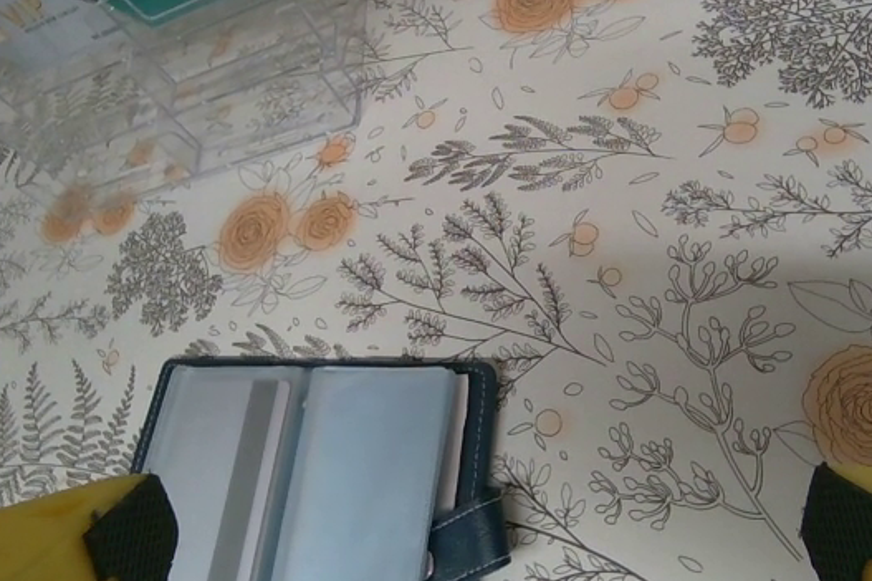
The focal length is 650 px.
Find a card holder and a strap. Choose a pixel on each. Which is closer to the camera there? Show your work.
Card holder: at (333, 499), depth ≈ 21.9 cm
Strap: at (469, 537), depth ≈ 19.7 cm
Compare the depths: 19.7 < 21.9
Answer: strap
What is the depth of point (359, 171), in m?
0.295
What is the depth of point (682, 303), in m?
0.214
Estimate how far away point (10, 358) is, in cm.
33.7
